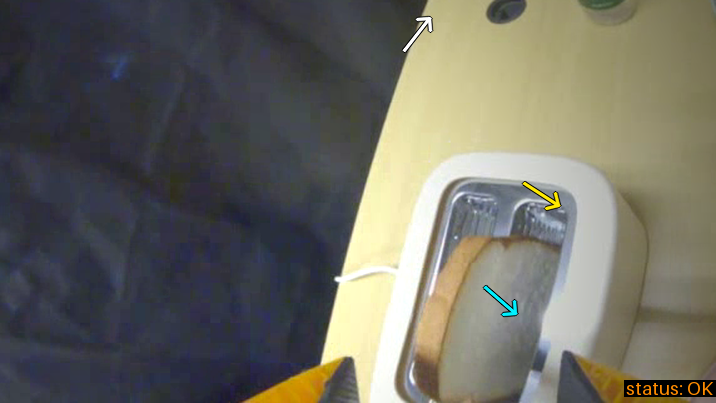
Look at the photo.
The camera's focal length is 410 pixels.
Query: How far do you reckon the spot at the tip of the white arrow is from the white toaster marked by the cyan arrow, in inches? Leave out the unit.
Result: 21
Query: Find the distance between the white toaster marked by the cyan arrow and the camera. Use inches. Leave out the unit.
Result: 7
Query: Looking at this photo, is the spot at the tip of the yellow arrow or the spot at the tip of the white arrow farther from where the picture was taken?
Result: spot at the tip of the white arrow
